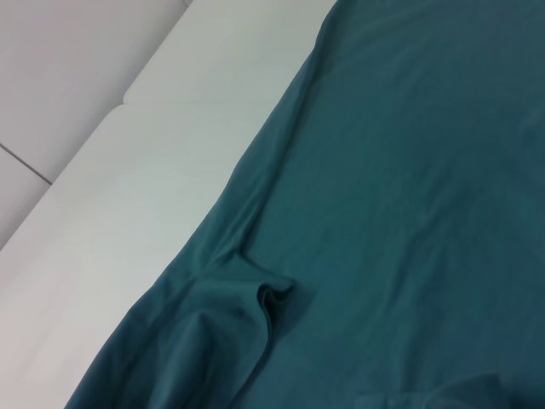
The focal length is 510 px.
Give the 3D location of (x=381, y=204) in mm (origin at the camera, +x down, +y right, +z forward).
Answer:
(-1, 80, 397)

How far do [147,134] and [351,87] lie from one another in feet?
0.997

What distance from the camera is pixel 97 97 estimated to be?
0.804 metres

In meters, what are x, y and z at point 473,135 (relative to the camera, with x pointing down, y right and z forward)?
(-0.053, 0.147, 0.390)

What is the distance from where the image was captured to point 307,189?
0.450m

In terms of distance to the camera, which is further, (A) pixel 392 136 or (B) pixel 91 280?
(B) pixel 91 280

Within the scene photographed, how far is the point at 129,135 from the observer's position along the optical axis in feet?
2.341

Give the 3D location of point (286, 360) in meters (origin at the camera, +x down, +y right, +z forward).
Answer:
(0.106, 0.006, 0.357)

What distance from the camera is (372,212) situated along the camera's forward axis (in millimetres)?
397

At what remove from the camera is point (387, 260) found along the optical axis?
363mm

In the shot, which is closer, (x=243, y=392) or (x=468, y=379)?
(x=468, y=379)

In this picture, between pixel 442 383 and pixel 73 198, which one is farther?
pixel 73 198

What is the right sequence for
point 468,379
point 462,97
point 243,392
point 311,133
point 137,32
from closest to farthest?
point 468,379
point 243,392
point 462,97
point 311,133
point 137,32

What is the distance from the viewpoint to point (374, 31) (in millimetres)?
539

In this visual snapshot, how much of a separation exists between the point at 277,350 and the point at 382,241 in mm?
109

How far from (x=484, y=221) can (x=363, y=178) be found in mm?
111

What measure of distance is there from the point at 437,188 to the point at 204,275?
20.7 cm

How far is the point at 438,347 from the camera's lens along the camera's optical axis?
30.9 centimetres

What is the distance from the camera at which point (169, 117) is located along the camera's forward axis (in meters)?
0.680

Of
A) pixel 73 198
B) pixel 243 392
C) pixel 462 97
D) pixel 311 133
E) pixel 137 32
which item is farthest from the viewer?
pixel 137 32

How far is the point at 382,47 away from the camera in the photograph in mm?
516

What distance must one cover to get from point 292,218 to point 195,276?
0.330 feet

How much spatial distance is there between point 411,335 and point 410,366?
0.020 metres
